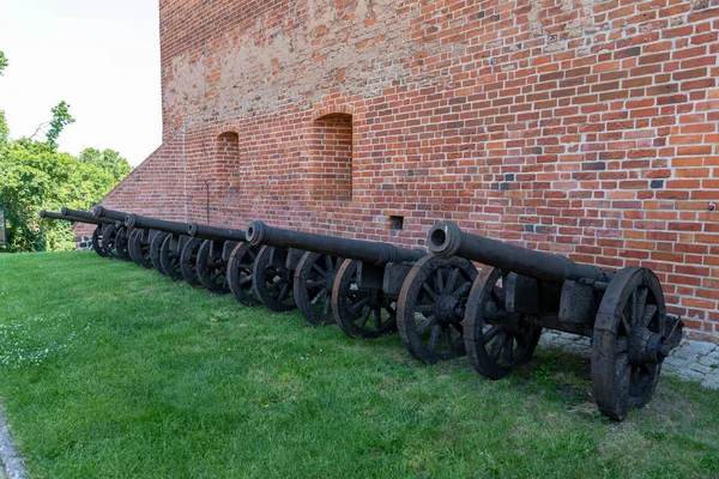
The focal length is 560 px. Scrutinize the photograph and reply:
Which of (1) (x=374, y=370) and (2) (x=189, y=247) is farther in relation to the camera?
(2) (x=189, y=247)

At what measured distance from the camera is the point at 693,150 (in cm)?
406

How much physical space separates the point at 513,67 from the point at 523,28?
352 millimetres

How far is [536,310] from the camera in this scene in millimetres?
3885

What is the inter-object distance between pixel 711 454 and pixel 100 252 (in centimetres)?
1195

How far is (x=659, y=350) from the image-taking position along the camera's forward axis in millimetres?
3344

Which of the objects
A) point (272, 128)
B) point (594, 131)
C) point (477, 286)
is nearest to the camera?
point (477, 286)

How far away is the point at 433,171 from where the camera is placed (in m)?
6.04

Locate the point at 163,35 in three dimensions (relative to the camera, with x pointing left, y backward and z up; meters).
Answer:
(4.45, -12.69, 4.64)

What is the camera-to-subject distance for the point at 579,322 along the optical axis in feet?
11.6

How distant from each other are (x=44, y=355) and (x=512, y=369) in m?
3.90

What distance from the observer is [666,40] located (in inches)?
164

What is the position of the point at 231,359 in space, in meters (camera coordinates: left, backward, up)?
(1.06, -4.64, -1.00)

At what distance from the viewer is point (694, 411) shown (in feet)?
11.4

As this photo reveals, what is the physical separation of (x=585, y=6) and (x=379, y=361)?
3404mm

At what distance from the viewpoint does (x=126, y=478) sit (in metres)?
2.82

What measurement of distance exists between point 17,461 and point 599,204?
4407mm

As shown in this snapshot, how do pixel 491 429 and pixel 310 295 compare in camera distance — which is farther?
pixel 310 295

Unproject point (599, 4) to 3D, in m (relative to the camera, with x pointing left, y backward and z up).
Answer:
(-1.96, -4.55, 1.92)

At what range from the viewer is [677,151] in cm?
414

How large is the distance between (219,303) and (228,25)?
5.69 metres

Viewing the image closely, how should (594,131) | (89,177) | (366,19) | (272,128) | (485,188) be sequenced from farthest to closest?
(89,177) > (272,128) > (366,19) > (485,188) > (594,131)

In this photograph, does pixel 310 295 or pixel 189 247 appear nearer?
pixel 310 295
